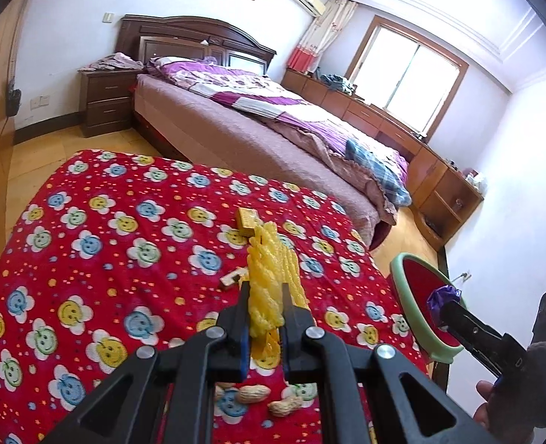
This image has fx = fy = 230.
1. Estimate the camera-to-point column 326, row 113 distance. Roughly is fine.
209cm
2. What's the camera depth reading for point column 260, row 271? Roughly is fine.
10cm
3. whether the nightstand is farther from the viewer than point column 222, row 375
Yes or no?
Yes
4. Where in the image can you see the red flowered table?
column 103, row 244
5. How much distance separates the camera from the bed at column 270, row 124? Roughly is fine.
111cm
